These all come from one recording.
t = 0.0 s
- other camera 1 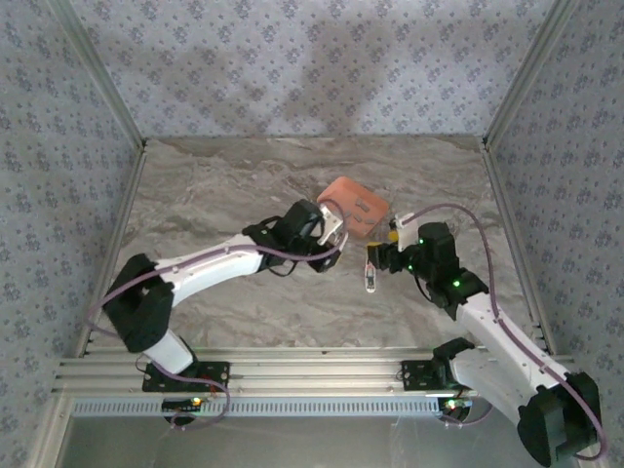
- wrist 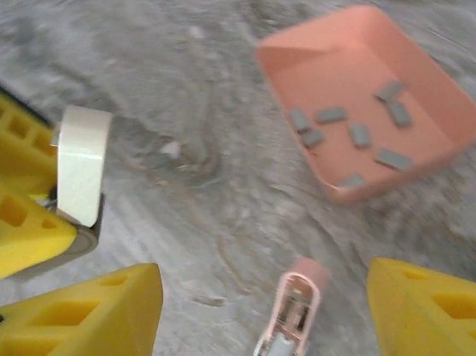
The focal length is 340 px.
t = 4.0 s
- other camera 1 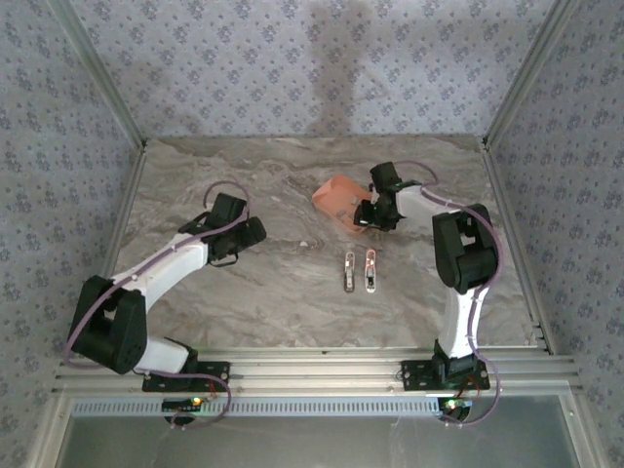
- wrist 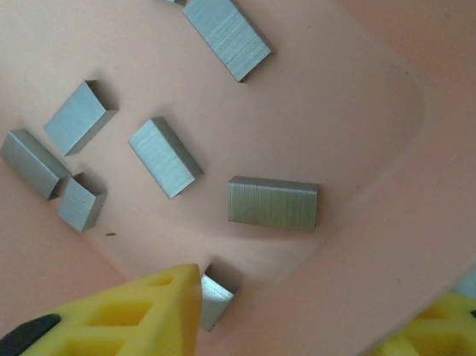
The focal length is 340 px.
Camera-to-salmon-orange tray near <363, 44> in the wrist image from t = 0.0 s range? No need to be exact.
The depth is 36cm.

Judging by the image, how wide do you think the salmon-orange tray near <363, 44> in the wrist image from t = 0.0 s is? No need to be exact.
My estimate is 13cm.

